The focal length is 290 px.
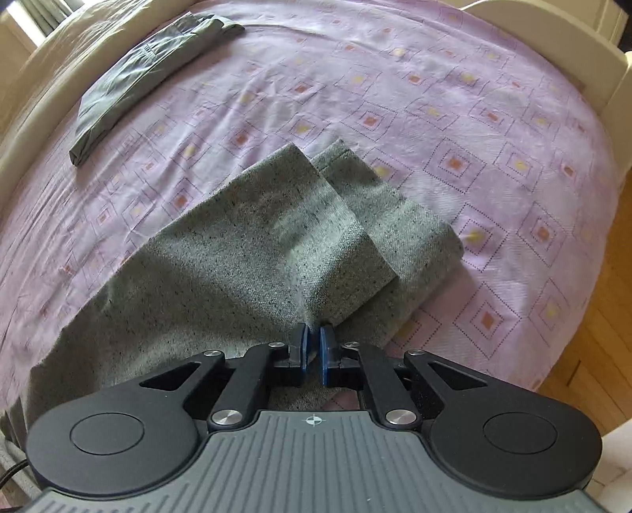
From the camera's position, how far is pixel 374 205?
197 millimetres

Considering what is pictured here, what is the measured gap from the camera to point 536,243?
16.5cm

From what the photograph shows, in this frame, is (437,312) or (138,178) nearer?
(437,312)

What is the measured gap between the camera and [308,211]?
0.556ft

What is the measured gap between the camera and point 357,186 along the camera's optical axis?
204 millimetres

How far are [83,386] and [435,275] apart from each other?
280 millimetres

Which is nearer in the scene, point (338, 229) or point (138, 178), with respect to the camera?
point (338, 229)

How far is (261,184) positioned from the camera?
177 mm

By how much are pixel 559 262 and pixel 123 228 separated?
38.6 centimetres

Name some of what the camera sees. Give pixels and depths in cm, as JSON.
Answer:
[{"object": "folded green garment", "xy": [134, 87], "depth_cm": 31.5}]

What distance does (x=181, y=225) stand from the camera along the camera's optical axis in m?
0.178

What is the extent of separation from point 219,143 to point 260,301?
179 millimetres

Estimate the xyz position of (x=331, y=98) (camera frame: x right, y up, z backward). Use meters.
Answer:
(0.017, 0.156, -0.248)

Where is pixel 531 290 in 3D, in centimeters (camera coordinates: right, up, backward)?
(14.8, -1.9, -16.0)

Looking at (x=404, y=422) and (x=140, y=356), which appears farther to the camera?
(x=140, y=356)

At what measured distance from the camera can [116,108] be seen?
12.44 inches

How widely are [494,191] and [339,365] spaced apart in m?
0.174

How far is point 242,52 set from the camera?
31.3cm
